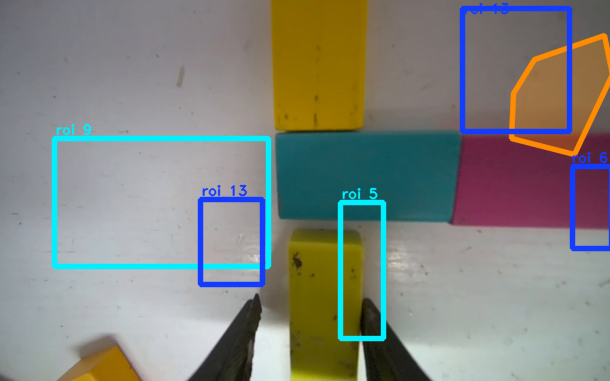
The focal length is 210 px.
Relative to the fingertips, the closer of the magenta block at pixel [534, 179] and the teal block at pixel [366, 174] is the teal block.
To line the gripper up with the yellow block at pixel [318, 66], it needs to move 4 mm right.
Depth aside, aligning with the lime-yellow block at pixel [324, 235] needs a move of 8 mm right and 34 mm up.
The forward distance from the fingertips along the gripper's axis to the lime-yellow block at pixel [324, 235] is 7 mm.
